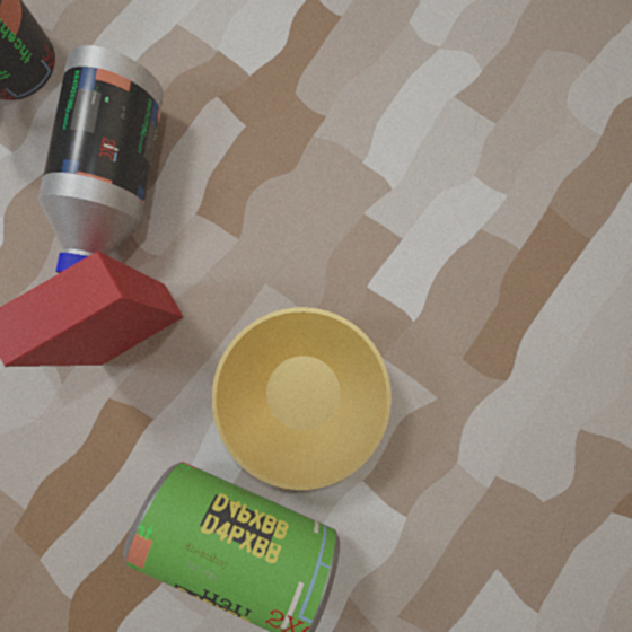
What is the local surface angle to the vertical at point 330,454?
Around 44 deg.
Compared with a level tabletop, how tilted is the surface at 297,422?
Around 0 deg.
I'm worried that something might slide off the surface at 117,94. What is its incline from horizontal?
Around 35 deg.
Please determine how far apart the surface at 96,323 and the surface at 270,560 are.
Around 17cm.
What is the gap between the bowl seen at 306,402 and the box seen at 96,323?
Around 5cm.
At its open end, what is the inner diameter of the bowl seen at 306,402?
Around 11cm.
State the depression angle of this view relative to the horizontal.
Around 84 deg.
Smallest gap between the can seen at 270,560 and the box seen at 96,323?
Around 9cm.
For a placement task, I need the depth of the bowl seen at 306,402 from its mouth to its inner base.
Around 3cm.
